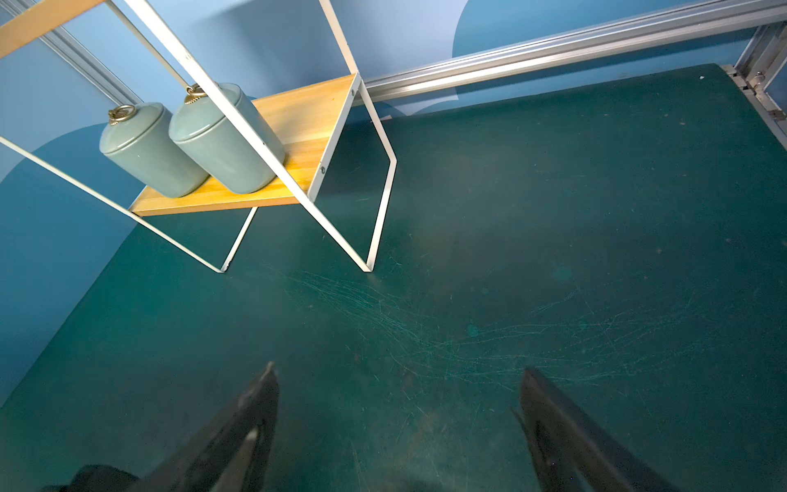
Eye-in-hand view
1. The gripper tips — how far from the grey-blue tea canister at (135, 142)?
365 millimeters
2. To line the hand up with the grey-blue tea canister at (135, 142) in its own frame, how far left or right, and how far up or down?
left 275 millimeters / up 39 millimeters
